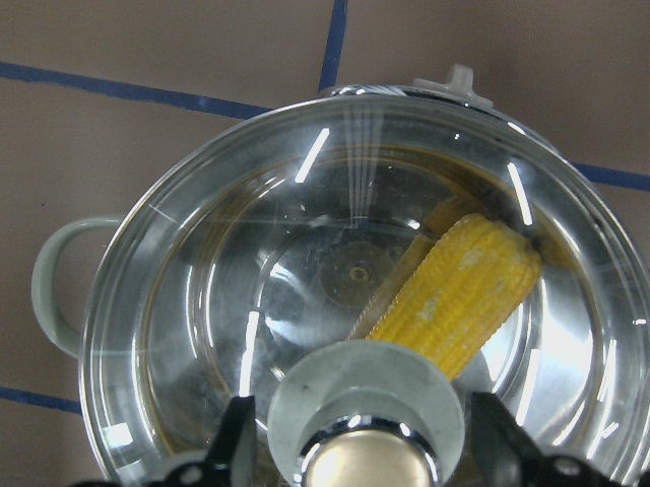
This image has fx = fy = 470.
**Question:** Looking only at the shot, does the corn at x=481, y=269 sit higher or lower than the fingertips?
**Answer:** higher

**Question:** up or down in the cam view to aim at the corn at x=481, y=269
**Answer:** up

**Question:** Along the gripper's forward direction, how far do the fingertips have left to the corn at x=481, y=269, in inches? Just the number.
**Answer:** 2.9

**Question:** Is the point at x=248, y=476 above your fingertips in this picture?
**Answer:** no

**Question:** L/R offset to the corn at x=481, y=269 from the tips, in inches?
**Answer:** 2.5 right

